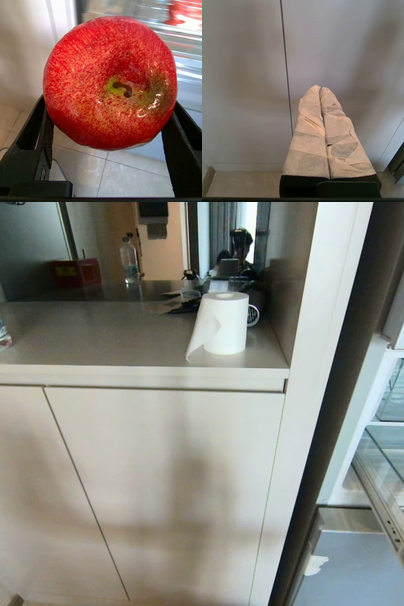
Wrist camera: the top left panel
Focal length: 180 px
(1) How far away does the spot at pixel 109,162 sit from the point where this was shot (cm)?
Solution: 100.5
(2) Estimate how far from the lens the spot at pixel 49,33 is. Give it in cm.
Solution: 53.3
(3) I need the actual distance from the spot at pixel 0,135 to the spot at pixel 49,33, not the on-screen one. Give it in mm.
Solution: 783
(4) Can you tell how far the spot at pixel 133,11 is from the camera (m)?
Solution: 0.459
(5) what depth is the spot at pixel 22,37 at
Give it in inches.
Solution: 22.3
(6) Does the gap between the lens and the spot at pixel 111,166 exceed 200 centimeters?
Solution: no
